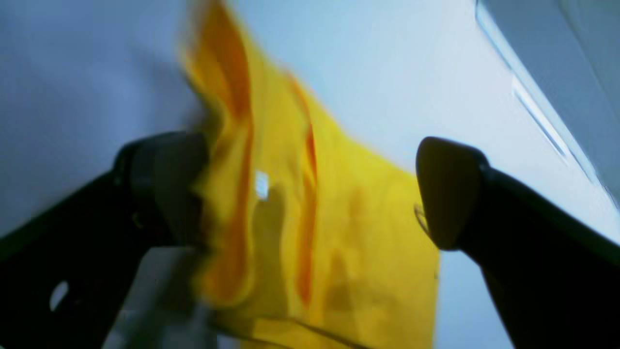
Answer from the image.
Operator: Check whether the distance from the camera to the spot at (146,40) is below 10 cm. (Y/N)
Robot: N
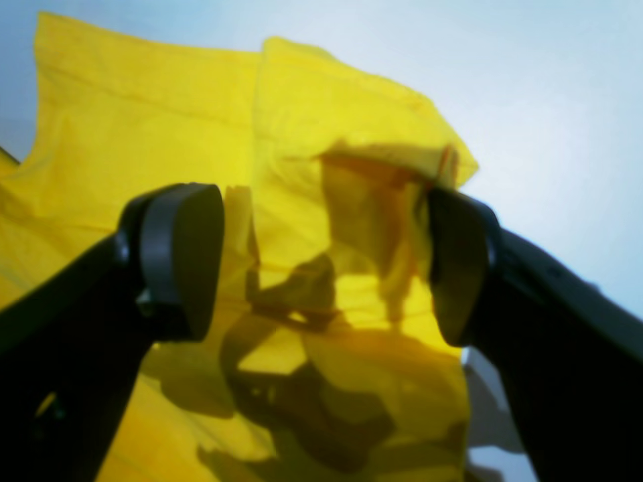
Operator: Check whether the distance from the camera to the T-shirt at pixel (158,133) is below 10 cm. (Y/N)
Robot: N
